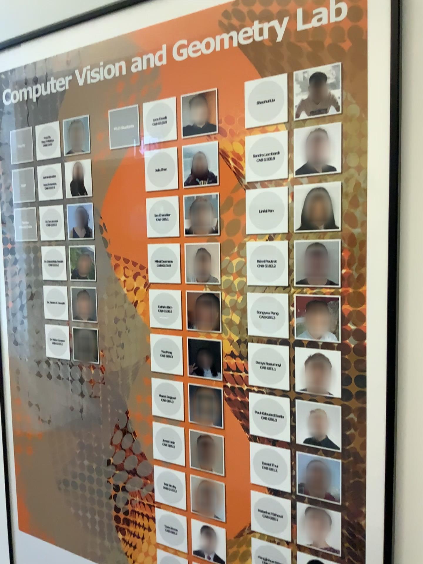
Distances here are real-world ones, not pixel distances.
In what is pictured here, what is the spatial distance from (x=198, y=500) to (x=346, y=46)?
32.5 inches

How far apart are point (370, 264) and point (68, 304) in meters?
0.65

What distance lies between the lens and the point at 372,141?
0.69 meters

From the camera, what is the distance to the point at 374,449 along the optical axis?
0.72 meters

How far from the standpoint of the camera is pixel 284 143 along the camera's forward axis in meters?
0.76

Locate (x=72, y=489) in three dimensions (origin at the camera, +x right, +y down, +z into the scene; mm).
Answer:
(-313, 484, 1068)

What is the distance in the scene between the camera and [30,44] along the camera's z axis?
3.46 feet

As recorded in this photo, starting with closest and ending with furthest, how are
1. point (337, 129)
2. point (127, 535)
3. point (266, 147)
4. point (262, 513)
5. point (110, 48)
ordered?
point (337, 129), point (266, 147), point (262, 513), point (110, 48), point (127, 535)

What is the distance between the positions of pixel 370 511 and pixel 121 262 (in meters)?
0.62

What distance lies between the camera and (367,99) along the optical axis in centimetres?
69

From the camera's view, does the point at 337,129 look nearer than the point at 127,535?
Yes

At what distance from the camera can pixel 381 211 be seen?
2.28ft

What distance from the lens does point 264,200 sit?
786 millimetres

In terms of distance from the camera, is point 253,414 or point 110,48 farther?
point 110,48

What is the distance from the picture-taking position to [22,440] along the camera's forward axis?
3.78 feet

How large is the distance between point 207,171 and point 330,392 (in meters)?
0.43

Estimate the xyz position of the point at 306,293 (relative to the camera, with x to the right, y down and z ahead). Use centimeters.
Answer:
(15, 3, 76)

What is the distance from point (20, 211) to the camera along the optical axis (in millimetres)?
1095

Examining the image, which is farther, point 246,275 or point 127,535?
point 127,535

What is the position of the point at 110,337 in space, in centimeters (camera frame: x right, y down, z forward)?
(-21, 13, 98)

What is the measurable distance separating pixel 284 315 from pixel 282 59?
0.41m

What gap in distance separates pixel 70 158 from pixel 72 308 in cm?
32

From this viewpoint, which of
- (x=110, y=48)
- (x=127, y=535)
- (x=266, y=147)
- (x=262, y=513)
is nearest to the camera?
(x=266, y=147)
